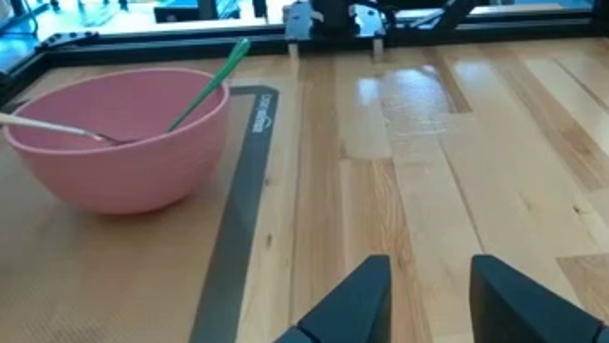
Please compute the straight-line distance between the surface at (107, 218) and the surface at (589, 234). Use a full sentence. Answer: The surface at (107, 218) and the surface at (589, 234) are 34.4 centimeters apart.
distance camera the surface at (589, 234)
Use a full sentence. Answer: Relative to the camera, the surface at (589, 234) sits at a depth of 35.2 centimeters.
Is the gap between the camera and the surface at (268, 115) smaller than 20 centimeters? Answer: no
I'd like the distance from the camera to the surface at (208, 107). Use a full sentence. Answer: The distance from the camera to the surface at (208, 107) is 45.5 centimeters.
